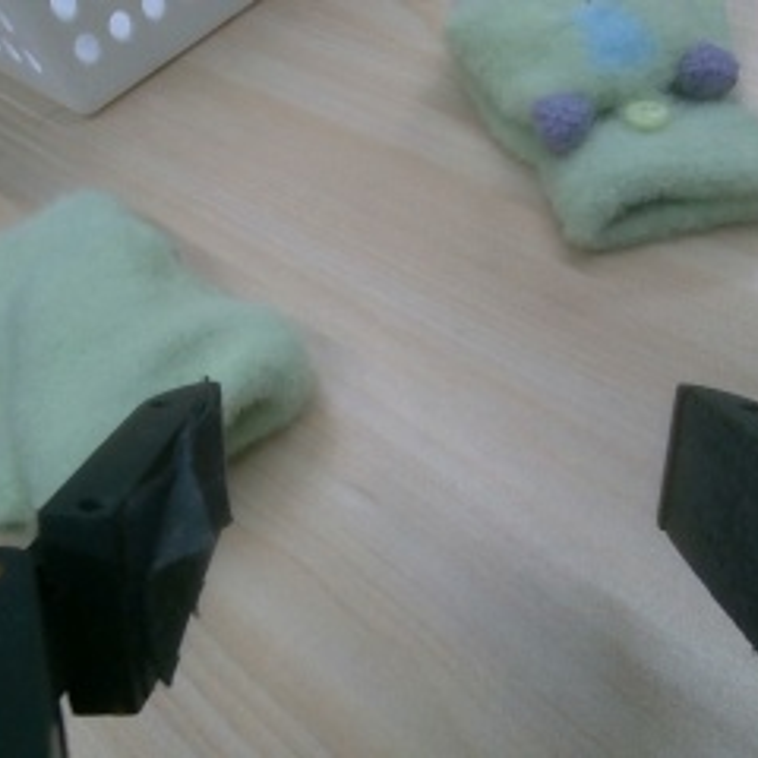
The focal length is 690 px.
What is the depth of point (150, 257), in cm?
17.7
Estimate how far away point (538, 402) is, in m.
0.157
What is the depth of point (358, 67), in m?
0.241
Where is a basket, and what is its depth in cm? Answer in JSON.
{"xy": [77, 48], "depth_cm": 23.2}
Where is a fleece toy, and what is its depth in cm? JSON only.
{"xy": [598, 77], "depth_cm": 18.0}
